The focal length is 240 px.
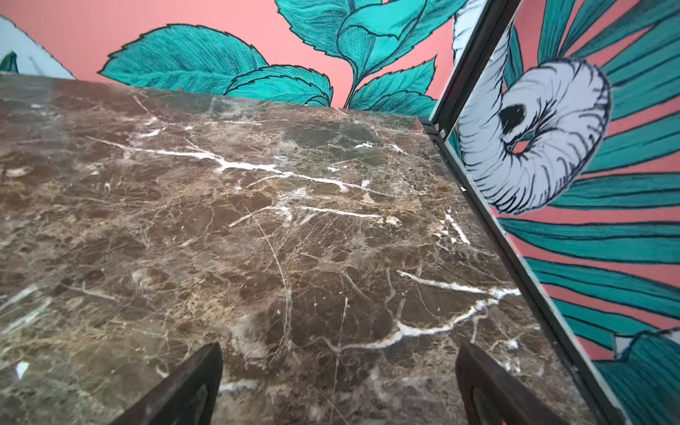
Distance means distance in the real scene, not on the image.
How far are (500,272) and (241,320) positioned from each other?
235 mm

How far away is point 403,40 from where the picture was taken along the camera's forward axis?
362 mm

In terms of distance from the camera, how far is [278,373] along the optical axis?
0.502 feet

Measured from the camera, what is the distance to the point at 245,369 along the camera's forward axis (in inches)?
5.97

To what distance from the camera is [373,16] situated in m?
0.34

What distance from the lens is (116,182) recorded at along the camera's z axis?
0.22 m

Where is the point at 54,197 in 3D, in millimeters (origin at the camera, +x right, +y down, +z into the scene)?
(-242, -19, 204)

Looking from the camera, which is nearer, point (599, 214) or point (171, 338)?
point (171, 338)

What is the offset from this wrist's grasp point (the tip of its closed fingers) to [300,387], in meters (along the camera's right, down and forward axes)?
(-0.022, 0.049, 0.056)

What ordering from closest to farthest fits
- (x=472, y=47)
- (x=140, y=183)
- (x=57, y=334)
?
(x=57, y=334) → (x=140, y=183) → (x=472, y=47)

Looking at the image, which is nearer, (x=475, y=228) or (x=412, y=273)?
(x=412, y=273)

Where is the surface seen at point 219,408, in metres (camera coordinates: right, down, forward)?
(-0.069, 0.102, 0.138)

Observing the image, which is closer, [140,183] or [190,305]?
[190,305]

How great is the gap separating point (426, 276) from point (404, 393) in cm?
9.1

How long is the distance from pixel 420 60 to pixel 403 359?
1.333 feet

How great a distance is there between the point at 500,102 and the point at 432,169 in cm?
14.8

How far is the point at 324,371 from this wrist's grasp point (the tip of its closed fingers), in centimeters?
7.7

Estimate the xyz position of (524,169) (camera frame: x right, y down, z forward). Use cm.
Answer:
(24.3, -6.2, 30.9)

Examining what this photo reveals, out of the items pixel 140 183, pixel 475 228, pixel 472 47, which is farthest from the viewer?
pixel 472 47

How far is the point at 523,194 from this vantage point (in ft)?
1.01

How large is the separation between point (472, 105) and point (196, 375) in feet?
1.57

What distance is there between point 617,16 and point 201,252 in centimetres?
42.6

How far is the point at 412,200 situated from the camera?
274 millimetres

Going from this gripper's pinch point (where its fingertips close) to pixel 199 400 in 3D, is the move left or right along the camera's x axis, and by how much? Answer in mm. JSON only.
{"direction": "left", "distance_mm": 46}

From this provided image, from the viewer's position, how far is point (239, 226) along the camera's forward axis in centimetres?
21.6

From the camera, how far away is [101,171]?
8.99 inches

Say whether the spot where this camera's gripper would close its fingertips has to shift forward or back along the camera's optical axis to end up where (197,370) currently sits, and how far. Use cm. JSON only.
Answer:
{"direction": "back", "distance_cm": 1.7}
